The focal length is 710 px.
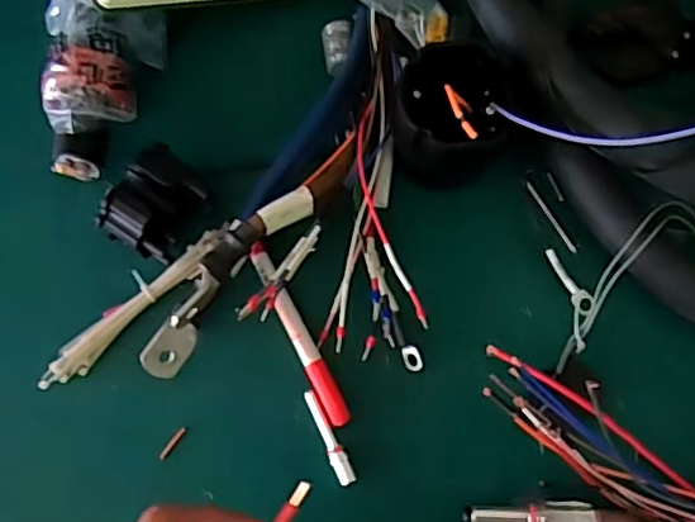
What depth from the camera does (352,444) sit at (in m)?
0.412

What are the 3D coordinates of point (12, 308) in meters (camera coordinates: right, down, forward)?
(-0.203, 0.029, 0.428)

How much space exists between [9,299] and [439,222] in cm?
26.9

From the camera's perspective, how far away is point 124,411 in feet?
1.390

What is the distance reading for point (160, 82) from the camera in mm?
467

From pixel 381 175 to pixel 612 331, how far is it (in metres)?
0.170

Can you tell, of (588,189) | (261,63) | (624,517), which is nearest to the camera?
(624,517)

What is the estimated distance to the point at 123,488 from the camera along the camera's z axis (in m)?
0.413

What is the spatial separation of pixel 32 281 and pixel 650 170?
1.236 feet

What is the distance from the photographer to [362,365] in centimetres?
42.6

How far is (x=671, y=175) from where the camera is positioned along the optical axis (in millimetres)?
411

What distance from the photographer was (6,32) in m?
0.470

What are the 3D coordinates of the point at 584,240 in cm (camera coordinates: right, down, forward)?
(15.0, -1.3, 44.9)

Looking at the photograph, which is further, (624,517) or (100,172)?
(100,172)

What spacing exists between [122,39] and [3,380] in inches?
8.72

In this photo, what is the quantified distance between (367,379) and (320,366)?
30 millimetres

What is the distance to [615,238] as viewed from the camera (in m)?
0.431

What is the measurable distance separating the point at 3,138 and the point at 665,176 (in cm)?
40.9

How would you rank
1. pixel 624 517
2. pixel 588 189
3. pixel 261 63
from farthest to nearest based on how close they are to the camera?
pixel 261 63 → pixel 588 189 → pixel 624 517

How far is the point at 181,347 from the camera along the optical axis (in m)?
0.411

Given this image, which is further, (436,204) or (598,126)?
(436,204)

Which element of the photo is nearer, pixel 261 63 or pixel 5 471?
pixel 5 471

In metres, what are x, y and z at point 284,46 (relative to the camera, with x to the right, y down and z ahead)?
(-0.044, -0.150, 0.493)
